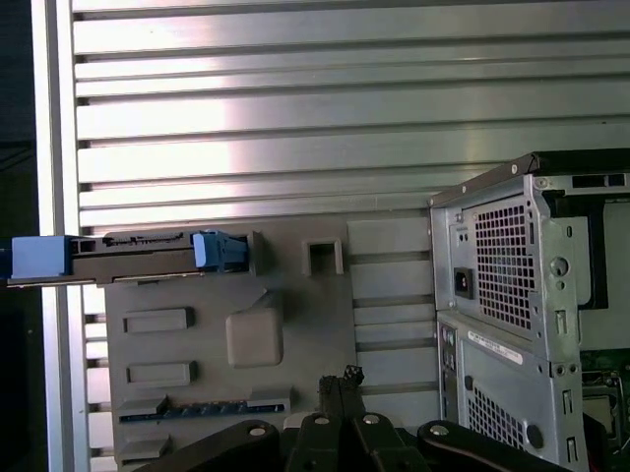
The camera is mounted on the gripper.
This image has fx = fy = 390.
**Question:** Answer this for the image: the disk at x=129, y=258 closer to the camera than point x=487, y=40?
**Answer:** yes

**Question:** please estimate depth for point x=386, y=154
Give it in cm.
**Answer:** Somewhere near 36cm.

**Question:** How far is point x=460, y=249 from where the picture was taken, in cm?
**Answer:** 32cm.

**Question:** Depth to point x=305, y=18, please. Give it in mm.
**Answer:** About 357mm.

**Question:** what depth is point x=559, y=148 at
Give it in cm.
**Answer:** Depth: 36cm.

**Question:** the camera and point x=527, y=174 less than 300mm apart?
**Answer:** yes

